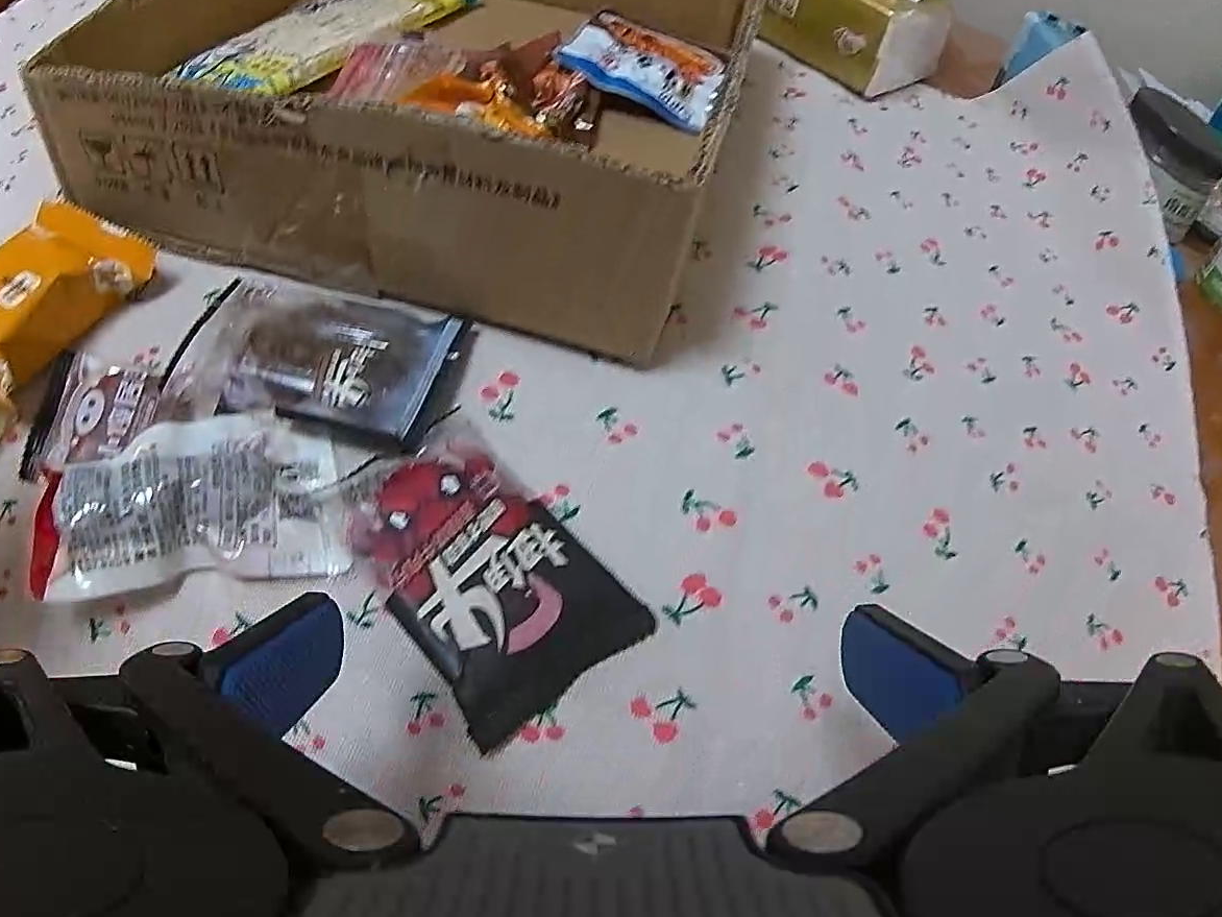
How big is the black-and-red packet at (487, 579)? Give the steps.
True size: about 7.5 cm
Edge pixels: (400, 464), (570, 687)
Size in pixels = sqrt((570 - 400)^2 + (687 - 464)^2) = 280 px
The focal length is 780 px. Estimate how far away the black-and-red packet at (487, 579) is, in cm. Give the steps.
Distance from the camera = focal length * true size / size in pixels = 780 * 7.5 / 280 = 20.9 cm
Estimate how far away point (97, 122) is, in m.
0.217
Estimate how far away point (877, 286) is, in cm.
30.1
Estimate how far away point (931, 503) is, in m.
0.241
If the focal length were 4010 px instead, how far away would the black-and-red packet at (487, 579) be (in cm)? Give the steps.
Distance from the camera = focal length * true size / size in pixels = 4010 * 7.5 / 280 = 107.4 cm
